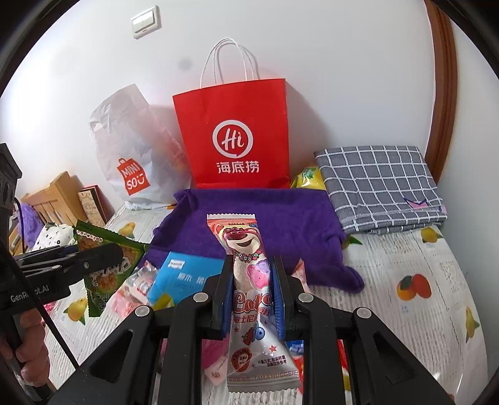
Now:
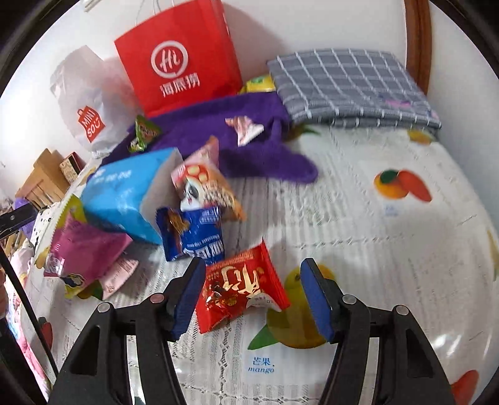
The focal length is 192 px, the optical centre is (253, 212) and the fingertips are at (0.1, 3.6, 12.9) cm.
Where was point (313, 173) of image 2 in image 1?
[361, 286]
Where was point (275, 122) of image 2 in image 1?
[335, 238]
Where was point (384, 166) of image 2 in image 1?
[404, 273]
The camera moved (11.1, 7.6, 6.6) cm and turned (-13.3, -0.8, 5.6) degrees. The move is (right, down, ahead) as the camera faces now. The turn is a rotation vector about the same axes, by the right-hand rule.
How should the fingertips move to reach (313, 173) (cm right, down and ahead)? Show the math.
Same point in image 1: (361, 286)
Lens distortion: too large to triangulate
Depth: about 18.6 cm
Right of the camera: about 6.1 cm
Down from the camera: about -3.9 cm
Offset = (right, down, depth) - fingertips = (6.1, -3.9, 18.6) - (0.1, 3.6, 12.9) = (6.0, -7.5, 5.7) cm
Is that point where the fingertips would close? no
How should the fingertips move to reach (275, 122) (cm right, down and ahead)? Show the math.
Same point in image 1: (335, 238)
Lens distortion: too large to triangulate
Depth: about 22.1 cm
Right of the camera: about 2.8 cm
Down from the camera: about -11.2 cm
Offset = (right, down, depth) - fingertips = (2.8, -11.2, 22.1) - (0.1, 3.6, 12.9) = (2.7, -14.8, 9.2) cm
Is that point where the fingertips would close? no
